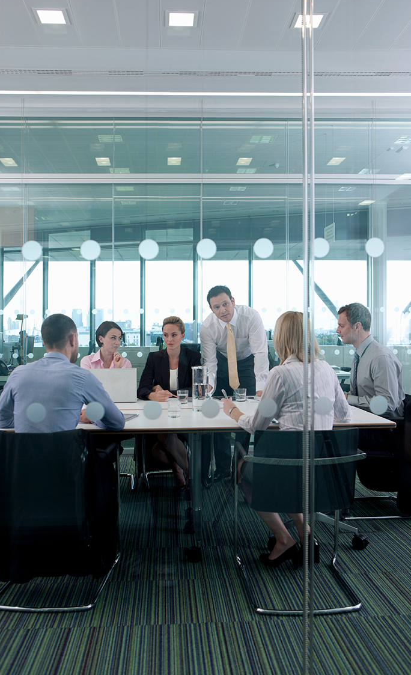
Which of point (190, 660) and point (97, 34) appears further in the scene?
point (97, 34)

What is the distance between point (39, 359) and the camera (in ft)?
6.13

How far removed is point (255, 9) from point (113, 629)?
3270 mm

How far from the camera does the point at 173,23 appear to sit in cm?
211

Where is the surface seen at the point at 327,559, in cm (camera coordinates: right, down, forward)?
(71, 129, 218)

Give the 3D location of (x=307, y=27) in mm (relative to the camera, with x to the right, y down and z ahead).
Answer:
(486, -1480, 1765)

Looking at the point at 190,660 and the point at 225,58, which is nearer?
the point at 190,660

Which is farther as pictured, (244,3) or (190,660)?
(244,3)

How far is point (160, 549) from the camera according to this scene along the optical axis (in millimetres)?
2316

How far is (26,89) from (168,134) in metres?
0.85

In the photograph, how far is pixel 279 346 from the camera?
1941mm

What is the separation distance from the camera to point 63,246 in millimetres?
2181

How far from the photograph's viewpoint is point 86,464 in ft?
5.55

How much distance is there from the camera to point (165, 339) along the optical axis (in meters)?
2.47

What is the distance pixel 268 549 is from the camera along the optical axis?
226cm

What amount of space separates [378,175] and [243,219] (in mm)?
799

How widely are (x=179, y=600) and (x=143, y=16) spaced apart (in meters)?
3.17

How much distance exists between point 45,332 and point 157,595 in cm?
148

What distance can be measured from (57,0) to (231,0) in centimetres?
99

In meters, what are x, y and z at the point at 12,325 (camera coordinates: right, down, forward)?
(-1.12, -0.07, 2.17)

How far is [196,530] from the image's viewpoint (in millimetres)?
2445
